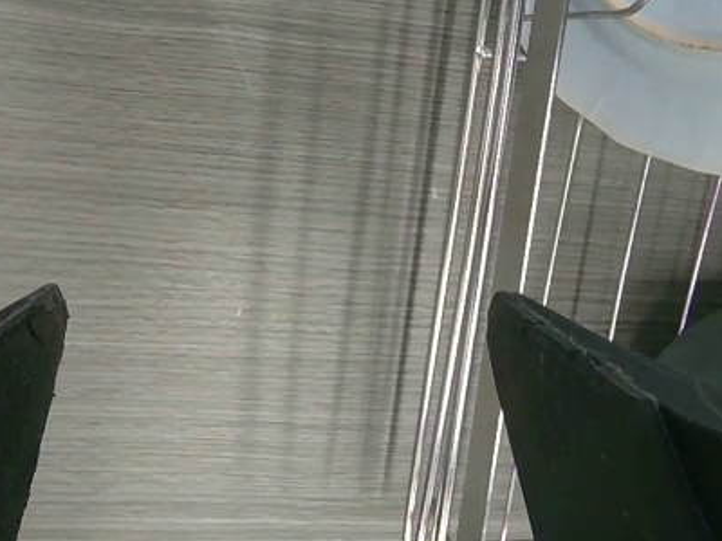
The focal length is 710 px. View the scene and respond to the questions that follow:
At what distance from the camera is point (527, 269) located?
0.948 ft

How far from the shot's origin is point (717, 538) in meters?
0.079

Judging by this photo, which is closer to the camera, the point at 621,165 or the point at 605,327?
the point at 621,165

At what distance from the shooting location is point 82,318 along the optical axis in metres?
0.256

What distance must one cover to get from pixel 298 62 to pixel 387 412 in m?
0.144

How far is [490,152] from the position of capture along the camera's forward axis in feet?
0.892

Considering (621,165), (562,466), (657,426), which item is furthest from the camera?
(621,165)

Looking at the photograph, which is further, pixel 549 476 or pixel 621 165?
pixel 621 165

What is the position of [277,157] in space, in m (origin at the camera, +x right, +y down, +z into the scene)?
(-0.031, -0.041, 0.254)

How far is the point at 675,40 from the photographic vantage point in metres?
0.190

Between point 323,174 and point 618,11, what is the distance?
0.112 metres

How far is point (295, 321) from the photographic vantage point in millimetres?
275

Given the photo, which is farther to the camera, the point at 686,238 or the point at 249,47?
the point at 686,238

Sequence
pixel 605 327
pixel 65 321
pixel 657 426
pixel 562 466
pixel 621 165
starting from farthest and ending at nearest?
pixel 605 327
pixel 621 165
pixel 65 321
pixel 562 466
pixel 657 426

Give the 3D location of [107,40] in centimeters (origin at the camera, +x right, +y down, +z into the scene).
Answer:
(-8.6, -7.8, 22.9)

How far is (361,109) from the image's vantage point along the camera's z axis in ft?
0.838

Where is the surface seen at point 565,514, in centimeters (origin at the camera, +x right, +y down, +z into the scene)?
(3.2, 3.8, 11.7)

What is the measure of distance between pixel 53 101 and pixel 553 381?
191mm

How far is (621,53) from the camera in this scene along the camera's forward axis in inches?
7.98

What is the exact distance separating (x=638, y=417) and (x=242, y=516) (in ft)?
0.767

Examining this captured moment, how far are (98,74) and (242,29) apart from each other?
5.2 centimetres

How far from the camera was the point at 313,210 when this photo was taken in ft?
0.862

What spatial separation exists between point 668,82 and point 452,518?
0.206m
